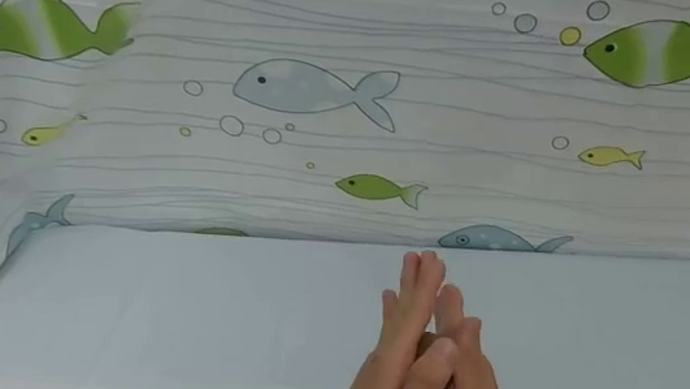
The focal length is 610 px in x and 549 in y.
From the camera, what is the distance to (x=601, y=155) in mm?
631

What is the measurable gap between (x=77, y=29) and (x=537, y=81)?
430 millimetres

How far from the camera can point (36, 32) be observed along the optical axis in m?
0.584

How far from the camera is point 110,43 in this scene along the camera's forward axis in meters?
0.593

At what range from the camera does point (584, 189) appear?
663 millimetres

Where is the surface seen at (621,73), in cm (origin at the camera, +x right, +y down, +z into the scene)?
(26.1, -12.6, 57.0)

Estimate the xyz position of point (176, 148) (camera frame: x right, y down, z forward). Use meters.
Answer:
(-0.186, -0.056, 0.691)

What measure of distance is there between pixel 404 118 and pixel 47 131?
0.363 metres

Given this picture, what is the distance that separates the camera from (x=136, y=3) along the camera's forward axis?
56.9 cm

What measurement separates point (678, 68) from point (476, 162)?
21.6cm

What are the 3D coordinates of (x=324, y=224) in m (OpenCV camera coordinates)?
(-0.024, 0.042, 0.745)

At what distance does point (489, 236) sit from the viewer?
720mm

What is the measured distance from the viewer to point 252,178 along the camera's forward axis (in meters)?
0.710

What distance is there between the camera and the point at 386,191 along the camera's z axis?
2.291 feet

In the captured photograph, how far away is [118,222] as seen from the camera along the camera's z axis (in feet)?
2.494
